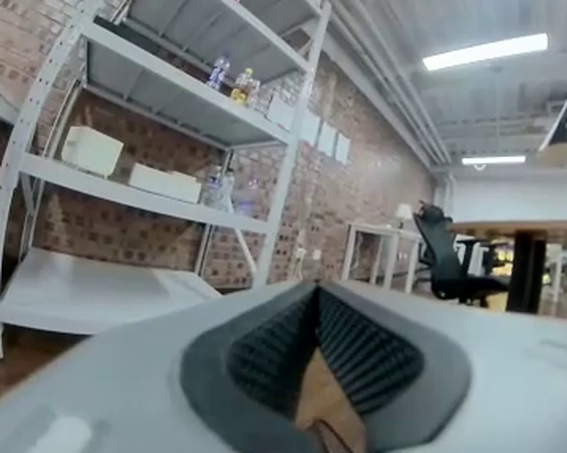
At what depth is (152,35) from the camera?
37.21 inches

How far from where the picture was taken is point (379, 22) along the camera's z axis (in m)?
1.736

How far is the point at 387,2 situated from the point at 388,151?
187.3cm

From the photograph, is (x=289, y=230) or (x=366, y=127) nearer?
(x=289, y=230)

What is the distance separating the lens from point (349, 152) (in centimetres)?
233.4

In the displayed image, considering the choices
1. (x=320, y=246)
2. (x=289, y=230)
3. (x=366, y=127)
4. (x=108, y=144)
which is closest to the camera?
(x=108, y=144)

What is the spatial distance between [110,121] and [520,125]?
498.0cm

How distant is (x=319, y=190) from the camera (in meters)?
2.101

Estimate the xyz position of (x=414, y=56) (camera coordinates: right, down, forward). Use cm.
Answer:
(159.0, -198.0, 213.8)

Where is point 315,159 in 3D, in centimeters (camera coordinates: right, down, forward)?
(28.4, -58.3, 201.7)

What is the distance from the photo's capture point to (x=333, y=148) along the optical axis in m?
2.148

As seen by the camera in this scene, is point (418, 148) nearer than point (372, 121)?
No

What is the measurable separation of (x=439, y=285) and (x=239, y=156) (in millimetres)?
1632

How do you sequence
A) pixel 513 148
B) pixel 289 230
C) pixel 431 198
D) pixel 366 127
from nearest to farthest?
pixel 289 230, pixel 366 127, pixel 513 148, pixel 431 198

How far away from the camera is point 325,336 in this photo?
0.374ft

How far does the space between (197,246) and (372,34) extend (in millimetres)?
2460

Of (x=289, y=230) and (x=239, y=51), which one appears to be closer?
(x=239, y=51)

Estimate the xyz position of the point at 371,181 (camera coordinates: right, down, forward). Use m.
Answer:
(1.051, -0.512, 2.709)

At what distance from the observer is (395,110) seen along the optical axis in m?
2.951

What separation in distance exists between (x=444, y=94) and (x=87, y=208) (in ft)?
13.249

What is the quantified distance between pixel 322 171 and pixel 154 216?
1.424 metres

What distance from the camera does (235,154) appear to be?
4.951 feet

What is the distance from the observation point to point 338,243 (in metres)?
2.401
